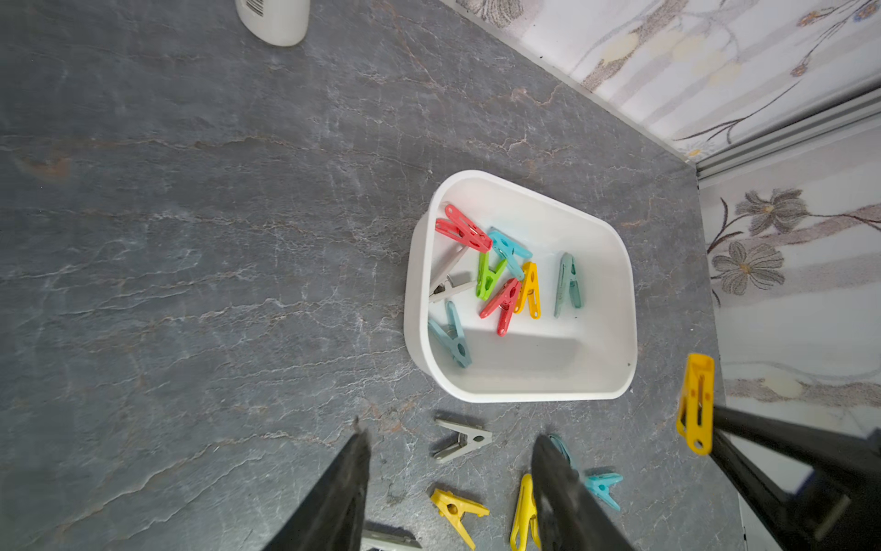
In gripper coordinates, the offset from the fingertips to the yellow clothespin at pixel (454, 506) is zero inches right, seven inches down and three inches forward.
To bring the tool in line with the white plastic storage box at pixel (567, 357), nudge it right.
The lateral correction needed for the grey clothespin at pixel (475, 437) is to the right.
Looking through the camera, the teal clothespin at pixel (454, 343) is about eleven inches away.
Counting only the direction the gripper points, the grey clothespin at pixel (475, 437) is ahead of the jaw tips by five inches.
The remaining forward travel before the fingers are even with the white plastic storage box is eight inches.
